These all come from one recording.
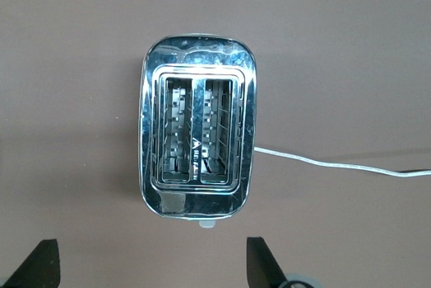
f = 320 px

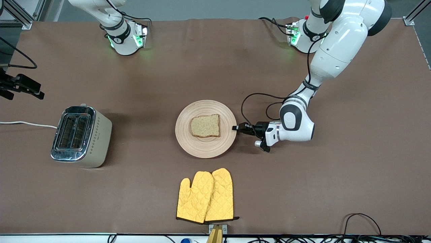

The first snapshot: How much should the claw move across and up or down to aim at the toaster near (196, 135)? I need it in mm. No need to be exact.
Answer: right: 44 mm, up: 19 mm
